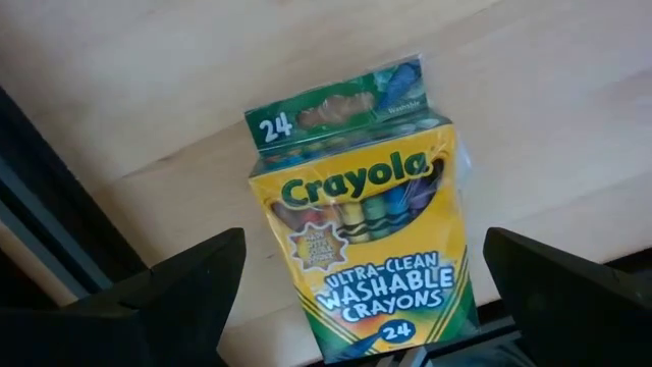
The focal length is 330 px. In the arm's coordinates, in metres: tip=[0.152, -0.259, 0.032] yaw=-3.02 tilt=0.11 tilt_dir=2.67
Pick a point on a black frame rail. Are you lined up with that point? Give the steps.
Black frame rail: at (61, 234)
Going straight down, the gripper lands at: (351, 220)
Offset right in the picture ≈ -0.124 m
Offset up in the picture ≈ -0.013 m
Picture right, in the arm's axes = (cos(yaw), sin(yaw)) = (cos(-3.02), sin(-3.02)) = (-0.993, -0.121)
Picture up, in the arm's axes = (-sin(yaw), cos(yaw)) = (0.121, -0.993)
Move = offset right * picture right + offset up * picture up = -0.124 * (-0.993, -0.121) + (-0.013) * (0.121, -0.993) = (0.122, 0.028) m
Goal = tip + move = (0.152, -0.259) + (0.122, 0.028) = (0.274, -0.231) m
Length of the move = sqrt(0.122^2 + 0.028^2) = 0.125 m
Lined up (within 0.02 m)? 0.125 >= 0.02, so no
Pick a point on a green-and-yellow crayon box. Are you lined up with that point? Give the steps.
Green-and-yellow crayon box: at (368, 234)
Going straight down, the gripper lands at: (351, 220)
Offset right in the picture ≈ 0.006 m
Offset up in the picture ≈ -0.007 m
Picture right, in the arm's axes = (cos(yaw), sin(yaw)) = (cos(-3.02), sin(-3.02)) = (-0.993, -0.121)
Picture up, in the arm's axes = (-sin(yaw), cos(yaw)) = (0.121, -0.993)
Move = offset right * picture right + offset up * picture up = 0.006 * (-0.993, -0.121) + (-0.007) * (0.121, -0.993) = (-0.007, 0.006) m
Goal = tip + move = (0.152, -0.259) + (-0.007, 0.006) = (0.145, -0.253) m
Length of the move = sqrt((-0.007)^2 + 0.006^2) = 0.009 m
Lined up (within 0.02 m)? 0.009 < 0.02, so yes
